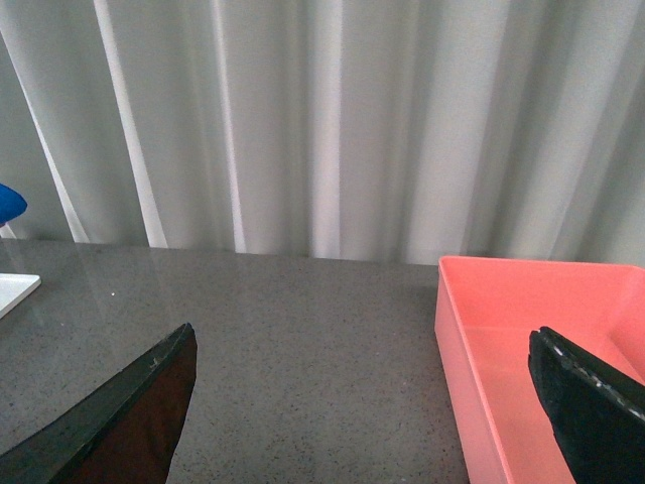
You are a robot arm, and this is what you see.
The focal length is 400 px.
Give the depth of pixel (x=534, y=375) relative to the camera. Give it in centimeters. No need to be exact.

10

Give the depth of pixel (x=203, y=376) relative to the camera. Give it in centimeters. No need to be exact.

46

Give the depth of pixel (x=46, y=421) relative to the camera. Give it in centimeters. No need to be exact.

41

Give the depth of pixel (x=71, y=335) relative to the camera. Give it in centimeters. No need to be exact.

53

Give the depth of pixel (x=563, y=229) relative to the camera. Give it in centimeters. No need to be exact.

63

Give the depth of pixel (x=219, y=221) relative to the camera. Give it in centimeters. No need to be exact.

73

